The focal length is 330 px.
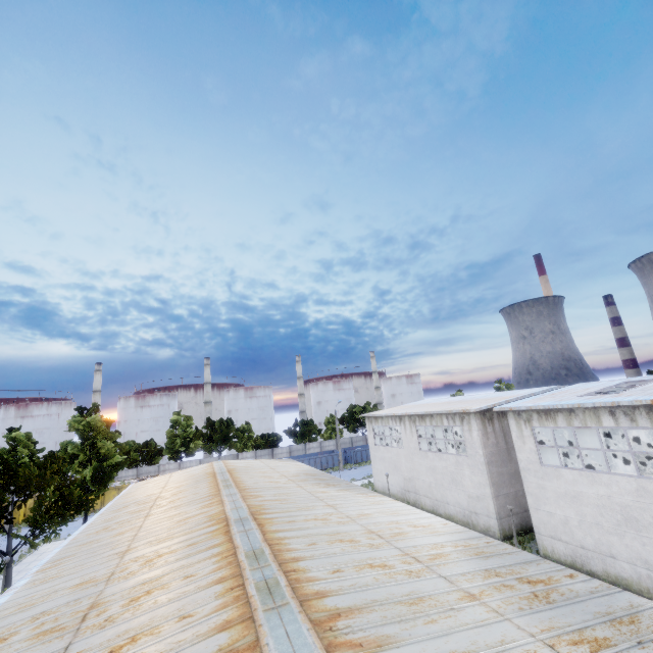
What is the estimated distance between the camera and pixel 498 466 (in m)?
21.7

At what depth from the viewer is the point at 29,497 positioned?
20266mm

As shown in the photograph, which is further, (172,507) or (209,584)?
(172,507)

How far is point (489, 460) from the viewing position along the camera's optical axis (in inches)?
848

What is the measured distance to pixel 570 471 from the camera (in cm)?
1636

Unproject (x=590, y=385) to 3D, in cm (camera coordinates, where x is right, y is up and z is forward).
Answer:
(1715, -382, 2123)

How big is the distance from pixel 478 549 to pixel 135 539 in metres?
11.3

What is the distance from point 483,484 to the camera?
21500 millimetres

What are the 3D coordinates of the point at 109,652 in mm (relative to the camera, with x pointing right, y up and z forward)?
(-3715, -5585, 5594)

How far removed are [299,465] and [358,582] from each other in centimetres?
1989

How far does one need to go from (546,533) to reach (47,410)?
3557 inches

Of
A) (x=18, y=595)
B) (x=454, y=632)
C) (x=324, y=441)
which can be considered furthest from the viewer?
(x=324, y=441)

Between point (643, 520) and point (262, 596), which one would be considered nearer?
point (262, 596)

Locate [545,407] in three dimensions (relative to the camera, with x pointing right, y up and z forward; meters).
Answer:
(11.48, -4.25, 17.12)

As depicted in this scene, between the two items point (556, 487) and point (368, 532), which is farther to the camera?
point (556, 487)

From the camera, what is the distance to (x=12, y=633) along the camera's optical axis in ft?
22.9

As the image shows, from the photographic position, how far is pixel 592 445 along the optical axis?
21.2 m

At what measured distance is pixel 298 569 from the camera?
287 inches

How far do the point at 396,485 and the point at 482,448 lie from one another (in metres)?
12.4

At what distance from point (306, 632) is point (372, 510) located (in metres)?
7.85

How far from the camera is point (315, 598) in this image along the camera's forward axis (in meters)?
6.10

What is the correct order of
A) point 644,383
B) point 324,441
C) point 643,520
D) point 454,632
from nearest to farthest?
point 454,632, point 643,520, point 644,383, point 324,441

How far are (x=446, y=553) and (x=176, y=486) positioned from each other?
18043 millimetres
